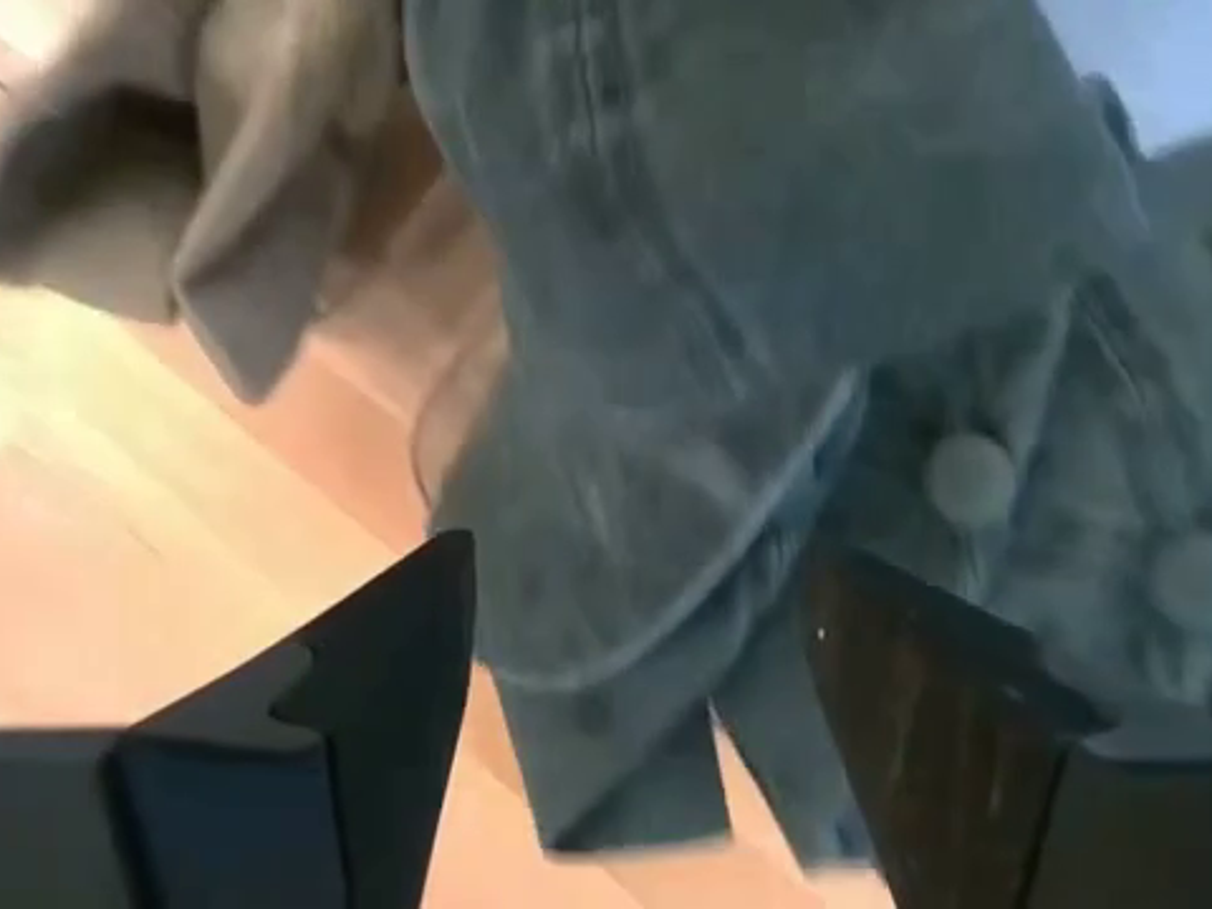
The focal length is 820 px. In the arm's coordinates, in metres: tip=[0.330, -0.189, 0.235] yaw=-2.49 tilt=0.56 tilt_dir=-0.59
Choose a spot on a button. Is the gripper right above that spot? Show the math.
Button: pixel (1200, 566)
Spot straight below the gripper: (698, 595)
Gap right in the image ≈ 0.099 m
Gap up in the image ≈ 0.006 m
Image right, in the arm's axes = (cos(yaw), sin(yaw)) = (cos(-2.49), sin(-2.49)) = (-0.795, -0.606)
Image up, in the arm's axes = (-sin(yaw), cos(yaw)) = (0.606, -0.795)
Move = gap right × image right + gap up × image up = 0.099 × (-0.795, -0.606) + 0.006 × (0.606, -0.795) = (-0.075, -0.065) m
Goal = tip + move = (0.330, -0.189) + (-0.075, -0.065) = (0.255, -0.254) m
Length of the move = √((-0.075)² + (-0.065)²) = 0.099 m
Lined up (within 0.02 m)? 0.099 ≥ 0.02, so no
